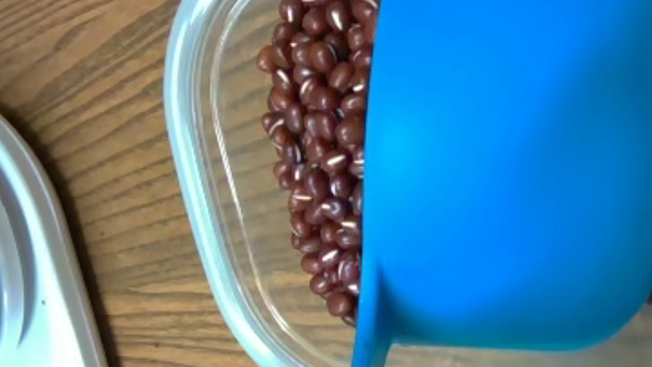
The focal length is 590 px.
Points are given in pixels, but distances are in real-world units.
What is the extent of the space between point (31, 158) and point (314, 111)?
0.620 feet

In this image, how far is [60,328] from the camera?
27.8 cm

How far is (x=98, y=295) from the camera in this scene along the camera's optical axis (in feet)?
0.96

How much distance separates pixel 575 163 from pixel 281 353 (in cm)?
9.1

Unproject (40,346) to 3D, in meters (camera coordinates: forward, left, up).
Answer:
(0.287, 0.137, -0.079)

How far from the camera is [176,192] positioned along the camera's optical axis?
0.25 metres

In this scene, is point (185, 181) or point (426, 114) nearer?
point (426, 114)

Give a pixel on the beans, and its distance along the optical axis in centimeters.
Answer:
(319, 127), 14.5 centimeters

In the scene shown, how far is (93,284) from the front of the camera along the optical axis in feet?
0.97

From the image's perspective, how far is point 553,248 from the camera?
0.283ft

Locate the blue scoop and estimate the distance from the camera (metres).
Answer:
[529,145], 0.086 metres

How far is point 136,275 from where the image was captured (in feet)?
0.91

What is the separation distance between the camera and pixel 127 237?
0.903ft

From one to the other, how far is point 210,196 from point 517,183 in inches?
3.38

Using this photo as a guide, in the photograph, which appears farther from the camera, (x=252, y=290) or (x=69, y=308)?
(x=69, y=308)

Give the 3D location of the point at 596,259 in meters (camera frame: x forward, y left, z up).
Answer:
(0.087, -0.042, -0.012)

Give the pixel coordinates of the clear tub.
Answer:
(209,252)

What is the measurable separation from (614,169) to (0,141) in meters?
0.27

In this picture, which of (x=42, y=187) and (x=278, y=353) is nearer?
(x=278, y=353)

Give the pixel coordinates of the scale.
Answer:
(31, 362)

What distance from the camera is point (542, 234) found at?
86 mm
